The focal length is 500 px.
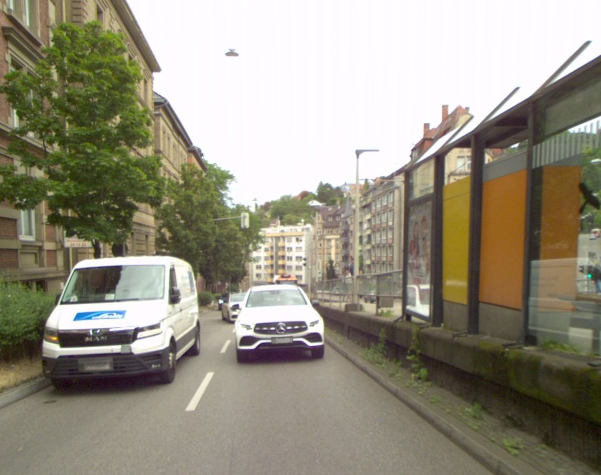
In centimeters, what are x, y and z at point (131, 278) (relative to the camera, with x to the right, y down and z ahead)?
(-334, 85, 978)

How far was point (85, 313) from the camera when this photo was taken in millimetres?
7961

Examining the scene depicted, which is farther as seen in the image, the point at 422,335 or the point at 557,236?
the point at 422,335

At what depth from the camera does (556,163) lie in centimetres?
427

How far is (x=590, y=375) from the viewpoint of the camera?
3891 mm

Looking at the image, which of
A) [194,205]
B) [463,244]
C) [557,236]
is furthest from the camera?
[194,205]

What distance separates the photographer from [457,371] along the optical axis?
5521mm

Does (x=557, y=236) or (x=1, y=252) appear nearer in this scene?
(x=557, y=236)

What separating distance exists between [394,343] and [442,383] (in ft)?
6.23

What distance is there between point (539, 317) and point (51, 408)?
677 centimetres

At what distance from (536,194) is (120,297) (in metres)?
7.65

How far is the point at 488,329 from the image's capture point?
5.46 m

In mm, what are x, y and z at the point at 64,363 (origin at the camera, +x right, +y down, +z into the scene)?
(-3533, 1898, 7213)

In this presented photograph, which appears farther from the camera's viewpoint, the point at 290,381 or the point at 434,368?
the point at 290,381

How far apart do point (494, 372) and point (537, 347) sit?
44cm

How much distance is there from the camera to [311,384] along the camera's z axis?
823 centimetres

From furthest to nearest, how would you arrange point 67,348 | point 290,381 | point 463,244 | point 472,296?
point 290,381, point 67,348, point 463,244, point 472,296

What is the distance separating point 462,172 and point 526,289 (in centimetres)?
5357

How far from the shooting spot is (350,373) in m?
9.12

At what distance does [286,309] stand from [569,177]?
8100 mm

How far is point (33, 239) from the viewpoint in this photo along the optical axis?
56.1ft

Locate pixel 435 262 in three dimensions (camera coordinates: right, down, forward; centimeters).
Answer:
(190, 38, 702)

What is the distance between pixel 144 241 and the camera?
32.2 metres
